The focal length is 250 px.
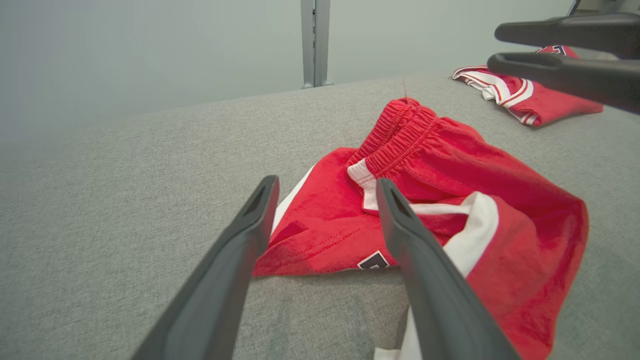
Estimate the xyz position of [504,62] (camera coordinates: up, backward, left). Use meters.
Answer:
(0.054, -0.116, -0.090)

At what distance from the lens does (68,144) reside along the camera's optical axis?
0.927 ft

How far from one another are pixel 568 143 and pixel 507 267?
276 millimetres

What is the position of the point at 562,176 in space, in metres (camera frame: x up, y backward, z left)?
(-0.005, -0.250, -0.259)

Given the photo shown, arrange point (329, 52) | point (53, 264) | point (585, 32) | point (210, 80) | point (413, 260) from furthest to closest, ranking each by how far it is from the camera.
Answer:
point (329, 52) > point (210, 80) > point (53, 264) > point (585, 32) > point (413, 260)

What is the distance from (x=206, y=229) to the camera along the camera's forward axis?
0.193 m

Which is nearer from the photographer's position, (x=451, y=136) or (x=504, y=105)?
(x=451, y=136)

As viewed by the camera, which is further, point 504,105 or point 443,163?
point 504,105

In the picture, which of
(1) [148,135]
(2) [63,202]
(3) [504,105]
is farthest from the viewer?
(3) [504,105]

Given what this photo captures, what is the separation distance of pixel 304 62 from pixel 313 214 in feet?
1.900

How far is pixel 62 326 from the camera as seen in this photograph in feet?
0.464

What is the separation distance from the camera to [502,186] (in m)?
0.157

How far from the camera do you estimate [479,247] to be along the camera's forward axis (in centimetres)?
12.7

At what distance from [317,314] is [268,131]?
0.674 feet

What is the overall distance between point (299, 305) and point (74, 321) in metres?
0.145

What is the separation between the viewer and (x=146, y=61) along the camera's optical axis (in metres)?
0.534

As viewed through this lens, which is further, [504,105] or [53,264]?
[504,105]

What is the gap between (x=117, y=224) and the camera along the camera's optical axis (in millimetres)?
194

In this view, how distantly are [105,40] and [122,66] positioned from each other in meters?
0.056

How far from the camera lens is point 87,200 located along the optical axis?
213 millimetres

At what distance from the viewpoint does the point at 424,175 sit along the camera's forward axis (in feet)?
0.568

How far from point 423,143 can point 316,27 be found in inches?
22.24

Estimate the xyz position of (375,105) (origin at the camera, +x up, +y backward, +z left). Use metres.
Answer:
(0.095, -0.349, -0.080)
